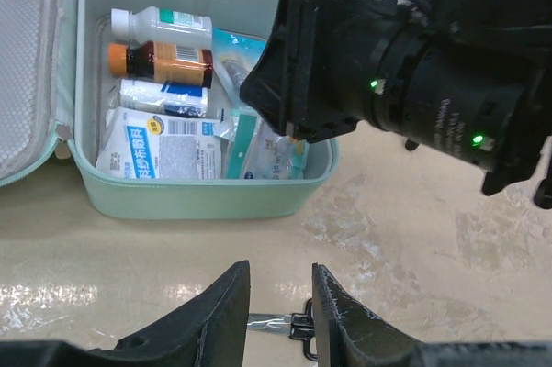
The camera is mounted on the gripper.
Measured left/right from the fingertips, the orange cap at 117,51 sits 16.8 cm left.
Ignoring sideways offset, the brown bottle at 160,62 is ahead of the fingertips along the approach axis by 26.8 cm.
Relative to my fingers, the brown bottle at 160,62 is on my left.
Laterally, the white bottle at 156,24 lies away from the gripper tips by 13.8 cm left.
